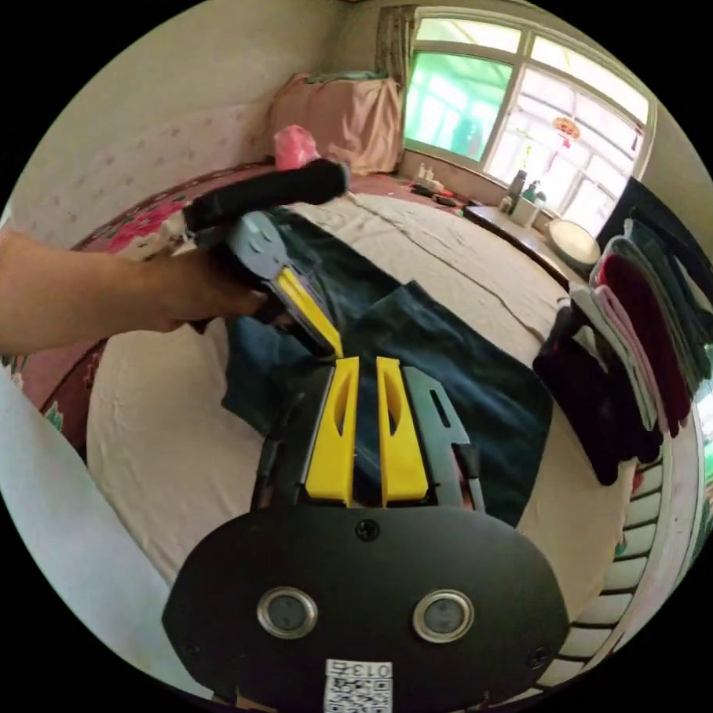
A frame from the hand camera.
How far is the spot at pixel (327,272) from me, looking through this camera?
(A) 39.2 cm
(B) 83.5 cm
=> (A) 39.2 cm
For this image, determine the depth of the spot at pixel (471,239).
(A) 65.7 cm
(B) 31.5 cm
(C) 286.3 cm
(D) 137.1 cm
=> (A) 65.7 cm
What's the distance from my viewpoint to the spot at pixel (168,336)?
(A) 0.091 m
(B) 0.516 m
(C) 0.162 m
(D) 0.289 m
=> (D) 0.289 m
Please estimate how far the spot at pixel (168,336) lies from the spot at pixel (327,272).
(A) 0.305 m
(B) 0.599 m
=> (A) 0.305 m
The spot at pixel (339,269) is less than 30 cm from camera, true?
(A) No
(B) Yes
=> (A) No
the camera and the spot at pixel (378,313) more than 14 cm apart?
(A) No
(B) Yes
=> (B) Yes
